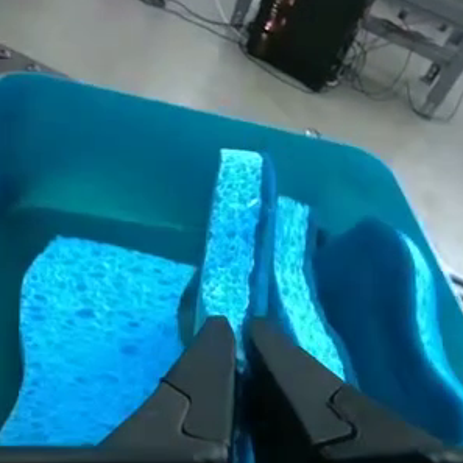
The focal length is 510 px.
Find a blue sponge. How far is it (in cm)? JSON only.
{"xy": [371, 267], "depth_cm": 20.6}
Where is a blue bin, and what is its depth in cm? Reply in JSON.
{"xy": [88, 159], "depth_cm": 24.2}
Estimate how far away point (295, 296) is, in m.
0.160
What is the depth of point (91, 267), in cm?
21.4
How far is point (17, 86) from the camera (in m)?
0.214
